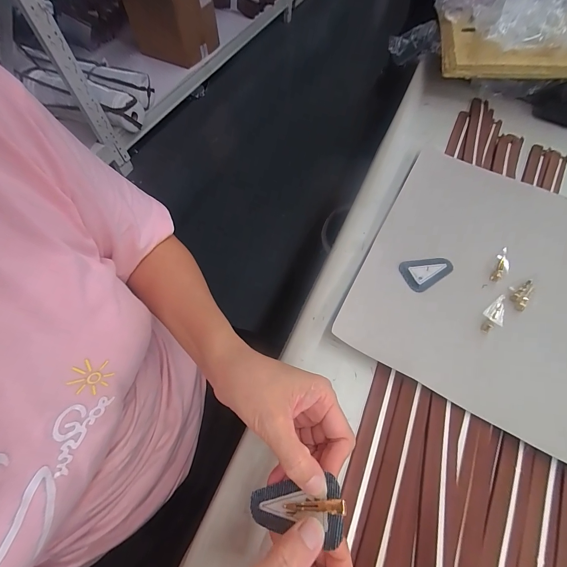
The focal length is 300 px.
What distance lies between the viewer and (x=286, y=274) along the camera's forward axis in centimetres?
179.2

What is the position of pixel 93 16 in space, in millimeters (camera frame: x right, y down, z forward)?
(-1166, -1638, 1809)

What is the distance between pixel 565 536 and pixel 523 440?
76 millimetres

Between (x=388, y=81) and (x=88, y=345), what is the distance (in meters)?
1.043

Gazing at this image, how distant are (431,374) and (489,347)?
81 mm

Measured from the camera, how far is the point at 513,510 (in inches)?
10.52

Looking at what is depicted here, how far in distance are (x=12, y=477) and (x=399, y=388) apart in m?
0.311

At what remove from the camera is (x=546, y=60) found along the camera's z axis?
52.6 cm

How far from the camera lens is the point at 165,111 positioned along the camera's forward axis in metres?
1.599

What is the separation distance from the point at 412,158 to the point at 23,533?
1.916 feet

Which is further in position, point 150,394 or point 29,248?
point 150,394

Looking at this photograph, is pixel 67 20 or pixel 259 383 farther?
pixel 67 20

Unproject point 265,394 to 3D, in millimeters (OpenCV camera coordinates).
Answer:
(-13, 81, 215)

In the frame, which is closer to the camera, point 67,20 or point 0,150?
point 0,150

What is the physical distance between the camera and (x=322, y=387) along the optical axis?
231 millimetres

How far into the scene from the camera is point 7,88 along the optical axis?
0.181 m

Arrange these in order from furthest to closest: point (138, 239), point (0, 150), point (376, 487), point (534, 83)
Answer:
point (534, 83)
point (138, 239)
point (376, 487)
point (0, 150)

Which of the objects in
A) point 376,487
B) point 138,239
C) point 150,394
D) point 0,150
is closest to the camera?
point 0,150

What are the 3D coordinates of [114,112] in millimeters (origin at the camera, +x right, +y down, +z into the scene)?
(-758, -766, 1321)

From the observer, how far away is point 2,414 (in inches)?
7.12

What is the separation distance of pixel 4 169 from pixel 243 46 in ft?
7.291

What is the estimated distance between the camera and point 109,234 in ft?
0.883

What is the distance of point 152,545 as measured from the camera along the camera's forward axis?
0.378m
